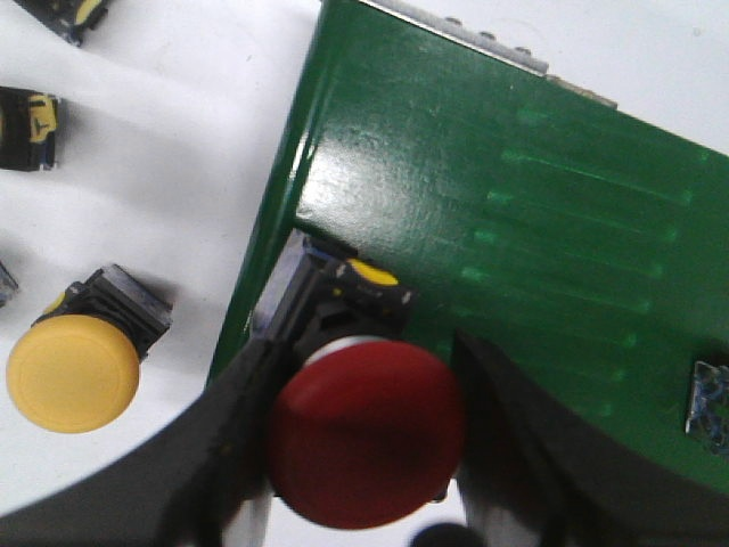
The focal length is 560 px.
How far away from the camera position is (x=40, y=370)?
0.171 m

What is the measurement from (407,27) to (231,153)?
0.325 ft

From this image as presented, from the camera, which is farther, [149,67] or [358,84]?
[149,67]

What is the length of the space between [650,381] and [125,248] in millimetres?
226

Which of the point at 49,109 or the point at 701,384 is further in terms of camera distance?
the point at 701,384

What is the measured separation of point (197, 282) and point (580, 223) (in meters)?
0.162

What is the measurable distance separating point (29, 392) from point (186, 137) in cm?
11.7

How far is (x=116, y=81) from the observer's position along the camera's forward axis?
231mm

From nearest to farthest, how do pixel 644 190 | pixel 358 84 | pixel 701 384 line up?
pixel 358 84 < pixel 644 190 < pixel 701 384

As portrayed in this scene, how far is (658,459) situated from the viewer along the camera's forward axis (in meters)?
0.238

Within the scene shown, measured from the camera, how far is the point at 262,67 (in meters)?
0.242

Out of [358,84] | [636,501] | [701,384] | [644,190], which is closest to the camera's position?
[636,501]

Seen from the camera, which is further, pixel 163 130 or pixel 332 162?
pixel 163 130

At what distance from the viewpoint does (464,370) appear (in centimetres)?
12.0

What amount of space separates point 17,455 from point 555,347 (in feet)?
0.773

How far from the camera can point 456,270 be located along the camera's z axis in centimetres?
20.3

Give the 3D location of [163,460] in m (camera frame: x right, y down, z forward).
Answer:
(-0.026, 0.027, 0.073)

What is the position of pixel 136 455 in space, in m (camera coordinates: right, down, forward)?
(-0.030, 0.028, 0.075)

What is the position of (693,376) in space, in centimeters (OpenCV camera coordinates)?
(13.6, 5.3, 23.4)

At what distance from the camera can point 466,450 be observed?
0.114 m

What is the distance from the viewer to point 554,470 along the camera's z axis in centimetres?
7.4

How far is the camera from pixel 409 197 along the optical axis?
19.4 cm
